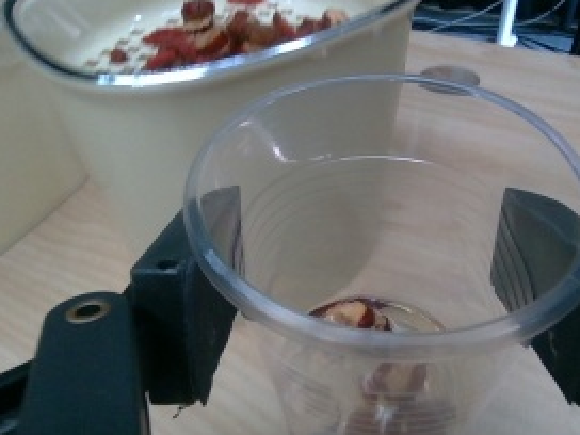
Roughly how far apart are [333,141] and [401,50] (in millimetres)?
68

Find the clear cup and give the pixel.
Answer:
(395,256)

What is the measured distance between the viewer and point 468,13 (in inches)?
75.70

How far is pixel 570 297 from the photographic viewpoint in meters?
0.063

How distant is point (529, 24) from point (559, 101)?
1.787 m

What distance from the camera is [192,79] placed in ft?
0.399

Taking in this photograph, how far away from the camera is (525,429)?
17.0 cm

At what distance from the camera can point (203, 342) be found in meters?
0.080

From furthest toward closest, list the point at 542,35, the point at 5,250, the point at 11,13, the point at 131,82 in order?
1. the point at 542,35
2. the point at 5,250
3. the point at 11,13
4. the point at 131,82

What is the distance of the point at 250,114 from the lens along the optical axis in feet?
0.338

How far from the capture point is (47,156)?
278mm

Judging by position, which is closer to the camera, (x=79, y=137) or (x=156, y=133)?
(x=156, y=133)

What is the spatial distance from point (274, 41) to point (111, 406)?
0.154 metres

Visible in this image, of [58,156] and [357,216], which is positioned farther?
[58,156]

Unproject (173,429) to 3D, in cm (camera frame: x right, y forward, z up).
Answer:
(-4.5, 18.6, -8.3)

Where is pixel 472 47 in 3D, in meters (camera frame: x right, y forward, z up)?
(0.170, 0.413, 0.157)

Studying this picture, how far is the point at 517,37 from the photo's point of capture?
175.1 centimetres

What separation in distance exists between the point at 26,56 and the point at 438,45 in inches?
14.59
